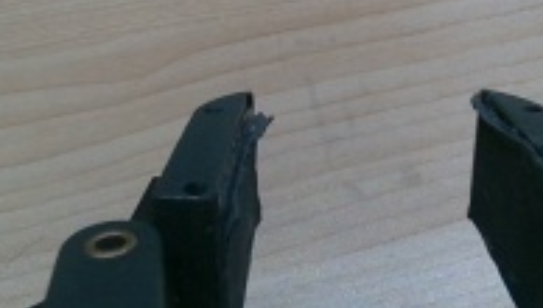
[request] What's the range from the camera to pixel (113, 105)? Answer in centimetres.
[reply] 18.5 cm.
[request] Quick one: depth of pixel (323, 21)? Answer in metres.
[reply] 0.198 m.
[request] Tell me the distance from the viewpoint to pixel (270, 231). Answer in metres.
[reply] 0.163 m.
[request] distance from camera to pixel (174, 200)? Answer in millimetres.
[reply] 76 mm.
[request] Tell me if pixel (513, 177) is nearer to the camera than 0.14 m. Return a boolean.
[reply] True
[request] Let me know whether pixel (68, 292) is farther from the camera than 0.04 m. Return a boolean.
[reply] True
